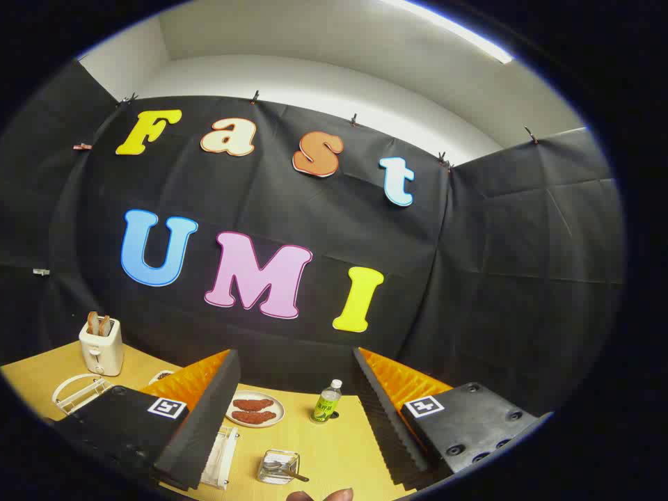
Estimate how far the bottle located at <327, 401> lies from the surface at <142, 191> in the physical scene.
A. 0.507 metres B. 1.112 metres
B.
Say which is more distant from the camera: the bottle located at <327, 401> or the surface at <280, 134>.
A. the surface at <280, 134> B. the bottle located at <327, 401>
A.
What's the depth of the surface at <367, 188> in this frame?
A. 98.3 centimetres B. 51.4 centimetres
A.
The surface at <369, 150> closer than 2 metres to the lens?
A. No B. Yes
B.
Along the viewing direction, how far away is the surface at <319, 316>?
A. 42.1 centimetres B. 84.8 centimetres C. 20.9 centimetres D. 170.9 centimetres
B.
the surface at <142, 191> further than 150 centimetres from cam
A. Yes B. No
B.
